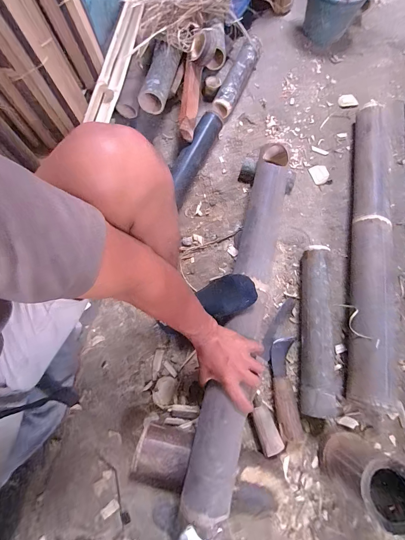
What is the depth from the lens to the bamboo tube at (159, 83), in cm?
75.5
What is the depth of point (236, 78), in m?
0.885
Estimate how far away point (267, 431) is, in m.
0.537
